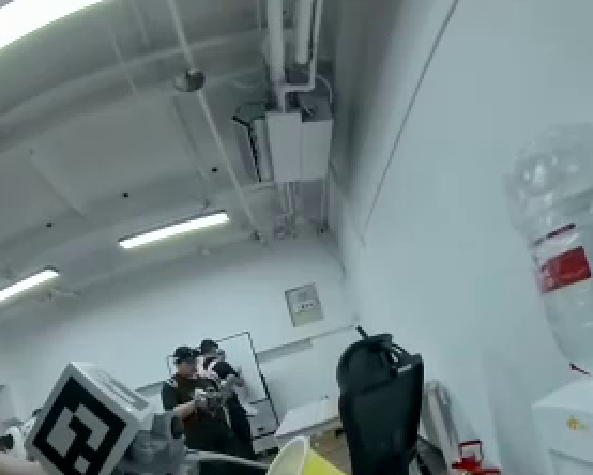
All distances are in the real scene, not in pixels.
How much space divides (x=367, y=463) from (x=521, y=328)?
66.4 centimetres

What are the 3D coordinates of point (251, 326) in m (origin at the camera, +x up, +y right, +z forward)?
(-1.026, -0.567, 3.980)

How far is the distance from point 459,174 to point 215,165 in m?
2.863

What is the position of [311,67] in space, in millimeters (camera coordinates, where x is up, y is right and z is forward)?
(1039, 34, 2037)

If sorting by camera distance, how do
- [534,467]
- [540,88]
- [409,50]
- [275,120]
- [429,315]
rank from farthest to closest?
[275,120] > [429,315] > [409,50] > [534,467] > [540,88]

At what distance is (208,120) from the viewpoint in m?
2.493

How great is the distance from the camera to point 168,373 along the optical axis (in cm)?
387.5

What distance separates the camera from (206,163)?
355.1cm

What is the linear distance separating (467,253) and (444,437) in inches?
45.62

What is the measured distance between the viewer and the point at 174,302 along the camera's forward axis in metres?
4.200

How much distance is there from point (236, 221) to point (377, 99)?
8.432ft

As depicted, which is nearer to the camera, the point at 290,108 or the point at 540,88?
the point at 540,88

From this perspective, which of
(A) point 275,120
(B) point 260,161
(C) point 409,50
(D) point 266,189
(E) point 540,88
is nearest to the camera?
(E) point 540,88

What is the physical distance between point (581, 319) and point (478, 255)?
732mm

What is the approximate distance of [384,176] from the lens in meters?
2.056

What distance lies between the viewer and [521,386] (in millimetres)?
848

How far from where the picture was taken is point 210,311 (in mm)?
4108

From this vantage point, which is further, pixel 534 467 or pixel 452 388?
pixel 452 388

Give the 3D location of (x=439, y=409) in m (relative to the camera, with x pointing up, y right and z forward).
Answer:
(-0.976, 0.755, 1.537)

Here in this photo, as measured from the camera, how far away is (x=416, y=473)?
0.858 m

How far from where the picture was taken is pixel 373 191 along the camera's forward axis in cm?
232.1

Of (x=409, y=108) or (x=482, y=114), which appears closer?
(x=482, y=114)

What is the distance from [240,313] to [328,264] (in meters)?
1.222
